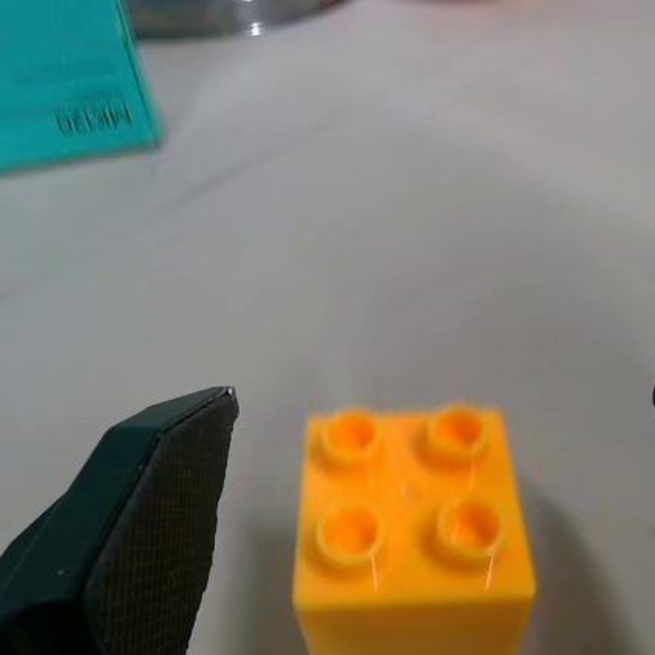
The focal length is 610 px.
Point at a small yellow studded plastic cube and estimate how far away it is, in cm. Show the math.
Position in the image: (416, 550)
Edges: (295, 556), (526, 547)
Apparent size = sqrt((526 - 295)^2 + (556 - 547)^2) = 231 px
Actual size ≈ 3.2 cm
Depth = focal length * actual size / apparent size = 610 * 3.2 / 231 = 8.5 cm
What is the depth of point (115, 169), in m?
0.232
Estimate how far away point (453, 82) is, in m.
0.280
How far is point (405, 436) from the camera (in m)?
0.096
